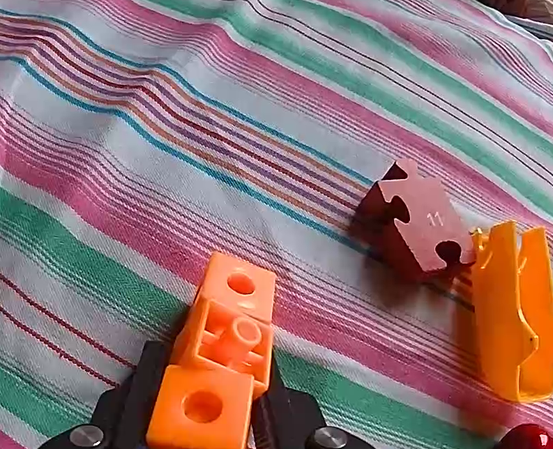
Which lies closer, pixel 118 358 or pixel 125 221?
pixel 118 358

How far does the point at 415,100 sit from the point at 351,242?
9.5 cm

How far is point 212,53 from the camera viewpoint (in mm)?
178

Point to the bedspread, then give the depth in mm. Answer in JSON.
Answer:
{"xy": [89, 118], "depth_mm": 147}

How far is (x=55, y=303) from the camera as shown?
11.4cm

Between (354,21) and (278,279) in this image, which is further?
(354,21)

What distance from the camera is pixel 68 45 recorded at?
159mm

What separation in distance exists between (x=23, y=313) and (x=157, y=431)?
2.46 inches

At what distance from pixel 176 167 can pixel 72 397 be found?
8.5 centimetres

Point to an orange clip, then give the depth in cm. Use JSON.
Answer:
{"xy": [516, 313], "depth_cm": 13.2}

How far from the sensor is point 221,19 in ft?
0.621

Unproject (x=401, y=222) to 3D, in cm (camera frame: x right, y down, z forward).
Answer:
(4.4, -0.1, 14.7)

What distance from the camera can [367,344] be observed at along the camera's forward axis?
0.443 feet

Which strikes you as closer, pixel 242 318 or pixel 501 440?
pixel 242 318

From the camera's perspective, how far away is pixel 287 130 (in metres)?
0.171

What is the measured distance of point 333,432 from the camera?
0.267 feet

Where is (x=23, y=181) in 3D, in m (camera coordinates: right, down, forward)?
(-0.087, -0.016, 0.129)

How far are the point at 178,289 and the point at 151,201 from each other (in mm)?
32

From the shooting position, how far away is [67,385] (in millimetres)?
104
